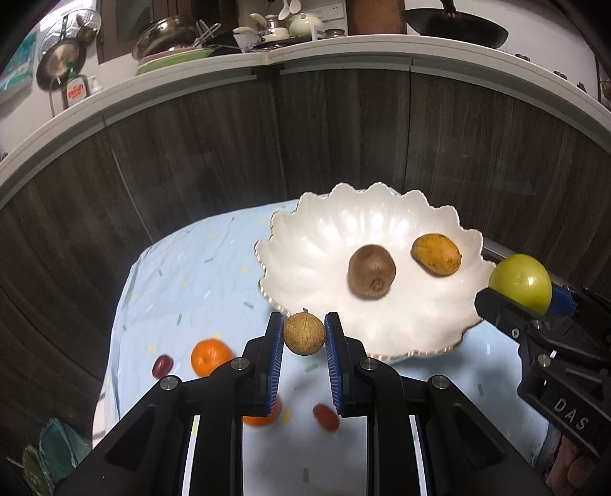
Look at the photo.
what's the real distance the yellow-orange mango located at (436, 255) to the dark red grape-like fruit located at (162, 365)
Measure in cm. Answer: Roughly 35.8 cm in a straight line.
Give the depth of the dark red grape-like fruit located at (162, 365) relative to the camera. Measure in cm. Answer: It's 21.0 cm away.
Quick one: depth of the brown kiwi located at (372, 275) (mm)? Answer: Around 249 mm.
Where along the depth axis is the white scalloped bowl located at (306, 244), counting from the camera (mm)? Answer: About 340 mm.
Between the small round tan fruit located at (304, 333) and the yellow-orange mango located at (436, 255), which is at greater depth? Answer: The yellow-orange mango is the more distant one.
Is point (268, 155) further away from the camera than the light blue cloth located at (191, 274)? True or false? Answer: True.
